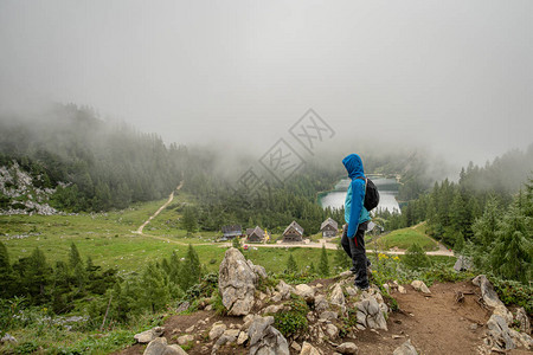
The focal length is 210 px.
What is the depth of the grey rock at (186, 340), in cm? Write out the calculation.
Edge pixels: (177, 342), (194, 336)
Actual size ~ 39.1 cm
Size in pixels = sqrt((194 - 177)**2 + (342 - 336)**2) = 18 px
Distance from the camera = focal length * actual size / size in pixels = 210 * 39.1 / 18 = 456.2 cm
